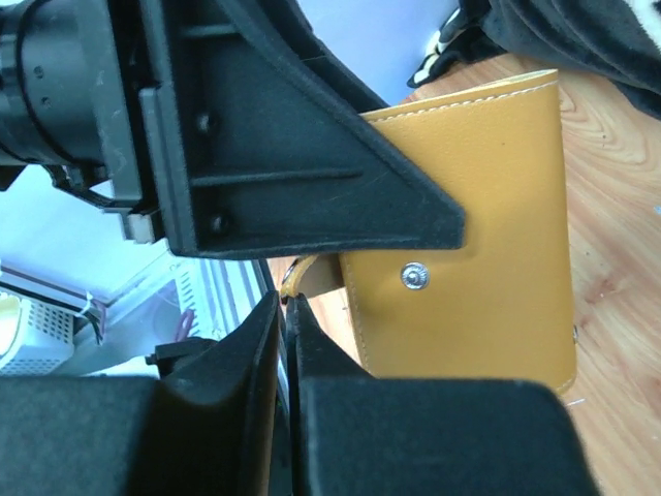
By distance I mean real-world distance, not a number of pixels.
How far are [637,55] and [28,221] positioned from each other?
2.177ft

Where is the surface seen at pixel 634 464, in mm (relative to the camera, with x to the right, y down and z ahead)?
(209, 149, 318)

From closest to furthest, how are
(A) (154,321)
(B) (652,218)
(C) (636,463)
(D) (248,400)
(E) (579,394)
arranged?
(D) (248,400), (C) (636,463), (E) (579,394), (B) (652,218), (A) (154,321)

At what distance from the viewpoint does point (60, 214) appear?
22.20 inches

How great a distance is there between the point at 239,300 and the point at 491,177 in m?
0.478

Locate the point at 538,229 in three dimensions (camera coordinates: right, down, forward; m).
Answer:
(0.059, -0.005, 0.130)

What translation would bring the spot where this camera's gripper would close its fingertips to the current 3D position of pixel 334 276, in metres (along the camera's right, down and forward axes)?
(0.017, -0.008, 0.012)

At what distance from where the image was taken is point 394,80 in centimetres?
57.9

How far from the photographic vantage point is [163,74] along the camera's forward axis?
10.8cm

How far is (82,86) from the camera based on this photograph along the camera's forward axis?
12.6 cm

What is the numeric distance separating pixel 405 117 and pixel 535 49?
1.243 ft

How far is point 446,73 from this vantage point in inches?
21.61

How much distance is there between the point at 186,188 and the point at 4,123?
0.244ft

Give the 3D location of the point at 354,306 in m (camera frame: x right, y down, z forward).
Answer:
(0.008, 0.020, 0.152)

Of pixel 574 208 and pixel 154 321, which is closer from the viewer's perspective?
pixel 574 208

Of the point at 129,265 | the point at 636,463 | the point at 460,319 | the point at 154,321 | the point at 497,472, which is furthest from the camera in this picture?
the point at 129,265

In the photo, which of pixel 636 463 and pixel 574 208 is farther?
pixel 574 208

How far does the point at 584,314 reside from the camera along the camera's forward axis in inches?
14.62

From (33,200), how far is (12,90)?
0.491m

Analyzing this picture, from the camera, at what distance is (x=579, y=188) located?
414mm

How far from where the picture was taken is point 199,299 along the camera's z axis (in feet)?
1.972

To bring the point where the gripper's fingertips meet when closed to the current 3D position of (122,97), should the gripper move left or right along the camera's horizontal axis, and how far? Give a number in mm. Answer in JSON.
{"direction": "left", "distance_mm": 40}

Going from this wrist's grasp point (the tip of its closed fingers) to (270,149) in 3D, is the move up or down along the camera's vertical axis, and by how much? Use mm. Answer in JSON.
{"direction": "up", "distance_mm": 47}

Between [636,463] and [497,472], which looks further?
[636,463]

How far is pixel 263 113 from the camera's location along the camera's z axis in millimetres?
122

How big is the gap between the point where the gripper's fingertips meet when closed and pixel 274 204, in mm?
35

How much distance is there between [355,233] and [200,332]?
48.6cm
